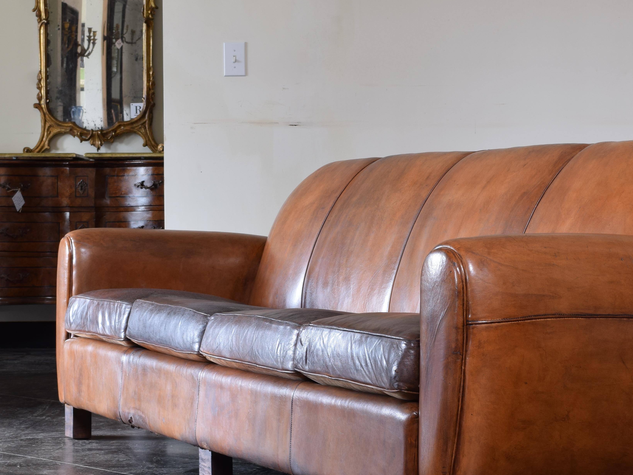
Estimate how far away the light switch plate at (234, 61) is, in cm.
383.4
